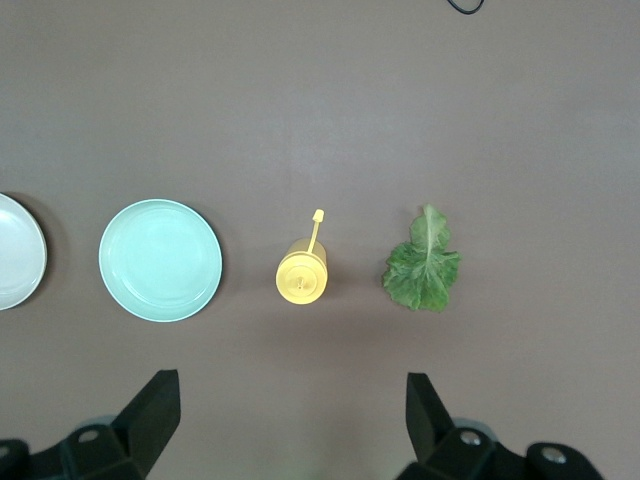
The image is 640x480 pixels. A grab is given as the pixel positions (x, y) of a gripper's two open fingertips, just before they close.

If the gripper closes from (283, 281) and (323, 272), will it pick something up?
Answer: No

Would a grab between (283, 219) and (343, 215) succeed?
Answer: No

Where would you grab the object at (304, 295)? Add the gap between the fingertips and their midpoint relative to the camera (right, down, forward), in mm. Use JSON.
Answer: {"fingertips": [[283, 243], [330, 295]], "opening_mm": 89, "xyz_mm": [-19, 36, 488]}

